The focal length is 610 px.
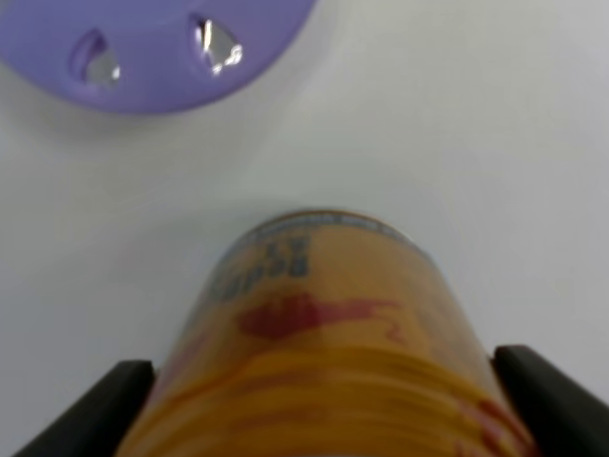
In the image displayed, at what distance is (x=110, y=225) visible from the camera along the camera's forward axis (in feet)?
0.589

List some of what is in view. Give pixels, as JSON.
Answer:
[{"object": "can", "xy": [326, 346]}]

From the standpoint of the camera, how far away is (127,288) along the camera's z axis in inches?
7.24

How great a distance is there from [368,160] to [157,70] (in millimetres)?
71

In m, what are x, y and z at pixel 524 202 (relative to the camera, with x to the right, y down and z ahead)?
(0.060, -0.007, 0.168)

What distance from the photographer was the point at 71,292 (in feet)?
0.609

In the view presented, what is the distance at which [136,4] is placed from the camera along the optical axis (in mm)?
111

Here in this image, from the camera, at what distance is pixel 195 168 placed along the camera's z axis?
0.570 feet

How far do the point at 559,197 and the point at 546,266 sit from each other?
2.0 centimetres

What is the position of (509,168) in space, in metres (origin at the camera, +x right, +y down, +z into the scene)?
(0.056, -0.016, 0.166)

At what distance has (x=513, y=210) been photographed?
0.169m

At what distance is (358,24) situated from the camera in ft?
0.528

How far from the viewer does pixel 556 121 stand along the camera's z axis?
0.162 metres

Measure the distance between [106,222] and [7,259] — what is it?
0.108 feet
